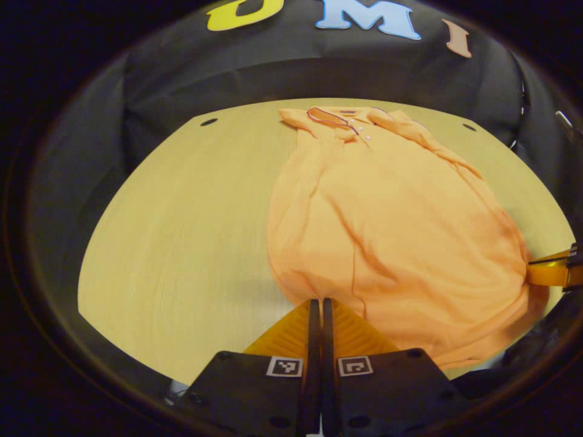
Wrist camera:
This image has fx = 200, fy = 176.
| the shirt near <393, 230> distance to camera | 18.0cm. |
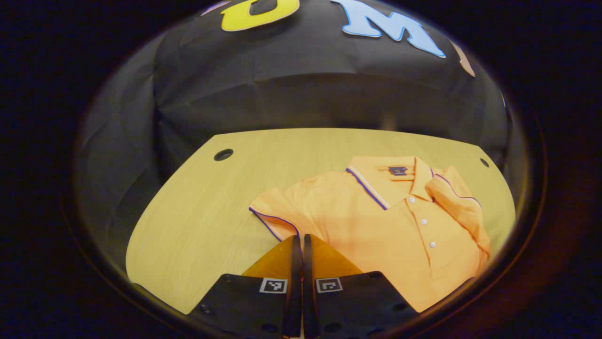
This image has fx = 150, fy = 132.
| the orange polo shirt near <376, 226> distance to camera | 17.5cm. |
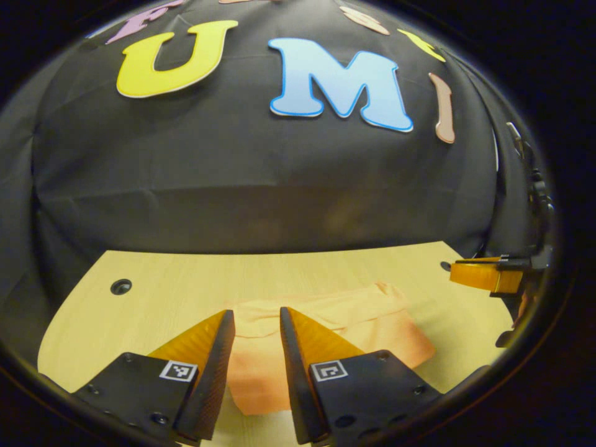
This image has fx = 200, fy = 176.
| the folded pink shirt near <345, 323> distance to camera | 29.6cm. |
